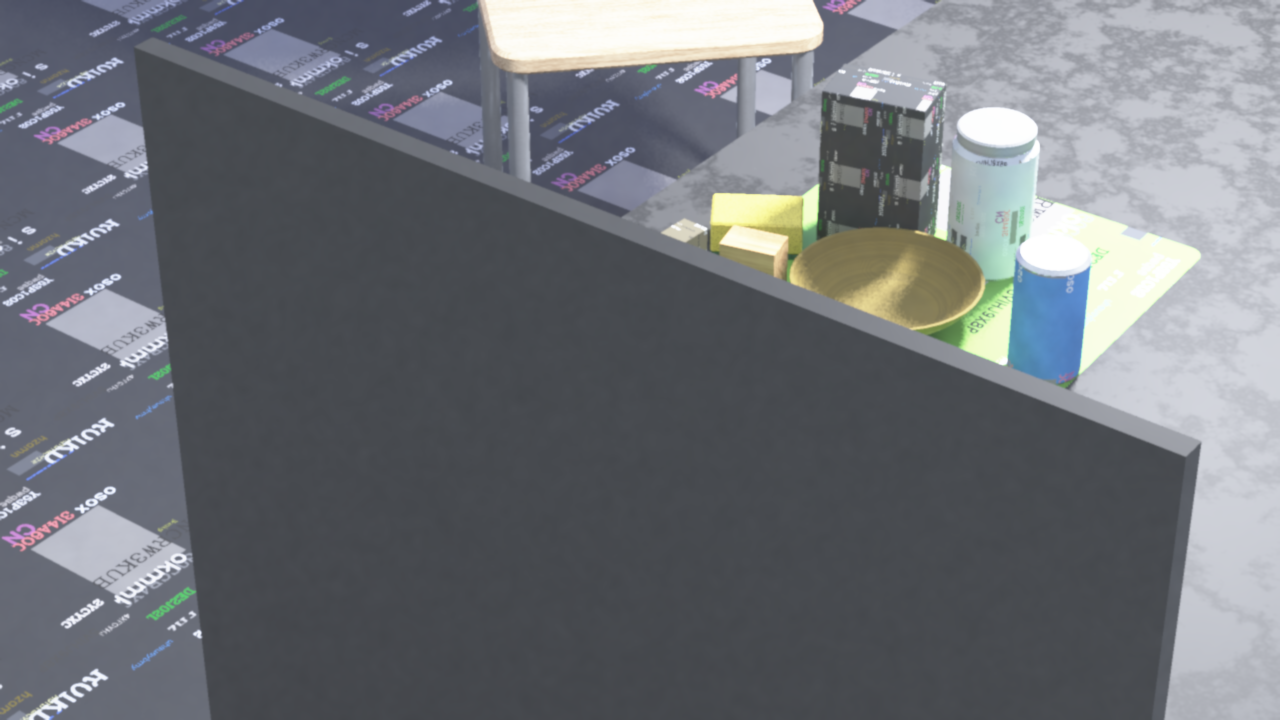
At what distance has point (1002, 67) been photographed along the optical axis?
118.11 inches

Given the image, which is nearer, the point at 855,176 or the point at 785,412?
the point at 785,412

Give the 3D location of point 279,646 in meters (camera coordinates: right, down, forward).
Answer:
(-0.305, 0.242, 2.368)

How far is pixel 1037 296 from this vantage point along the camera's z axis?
96.14 inches

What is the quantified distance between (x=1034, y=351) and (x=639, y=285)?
2.215 ft

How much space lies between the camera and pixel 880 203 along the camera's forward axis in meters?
2.65

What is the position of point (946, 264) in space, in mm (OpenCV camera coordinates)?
(287, -90, 2625)

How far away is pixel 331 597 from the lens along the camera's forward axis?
7.507ft

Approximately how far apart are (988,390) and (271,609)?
824 millimetres

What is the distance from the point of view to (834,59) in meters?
4.59

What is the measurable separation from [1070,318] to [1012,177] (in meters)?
0.18

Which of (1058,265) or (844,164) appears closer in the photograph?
(1058,265)

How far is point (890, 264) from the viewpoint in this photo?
2.64 metres

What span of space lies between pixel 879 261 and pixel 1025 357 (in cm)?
22.0

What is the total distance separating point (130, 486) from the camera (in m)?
3.61

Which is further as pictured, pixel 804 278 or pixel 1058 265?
pixel 804 278

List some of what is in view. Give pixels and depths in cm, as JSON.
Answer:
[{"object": "sponge", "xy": [758, 217], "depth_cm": 266.4}, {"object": "box", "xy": [879, 152], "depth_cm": 262.1}]

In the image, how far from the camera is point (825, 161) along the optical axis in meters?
2.65
